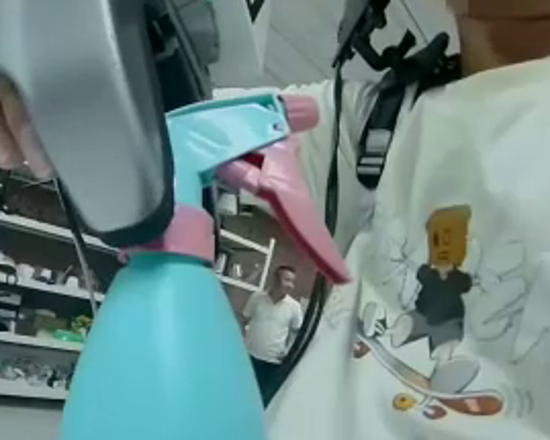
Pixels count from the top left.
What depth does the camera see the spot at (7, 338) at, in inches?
59.6
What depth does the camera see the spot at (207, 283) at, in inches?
3.1
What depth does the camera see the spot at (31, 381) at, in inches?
66.2
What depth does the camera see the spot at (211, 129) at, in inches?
4.4
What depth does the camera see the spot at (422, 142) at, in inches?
11.5
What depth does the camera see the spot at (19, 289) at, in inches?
75.7
